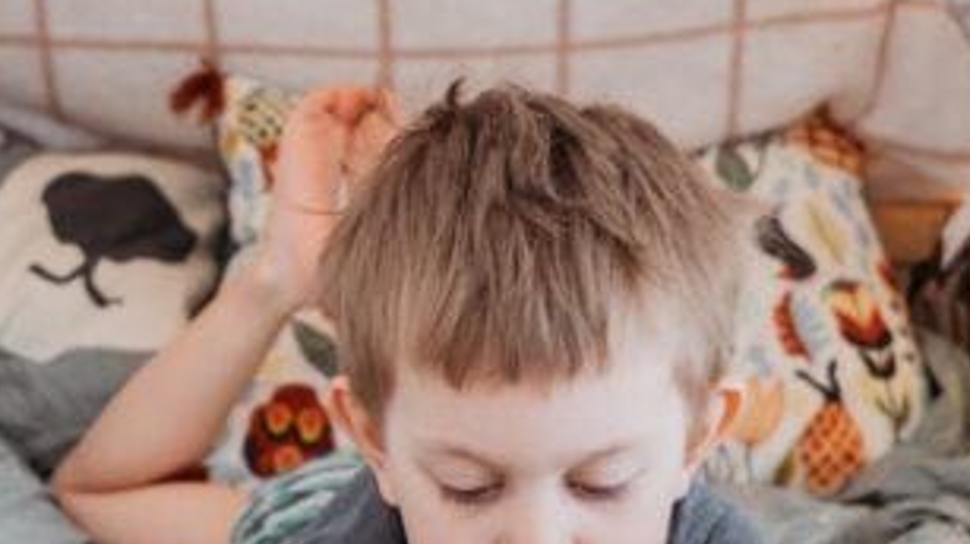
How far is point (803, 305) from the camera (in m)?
1.563
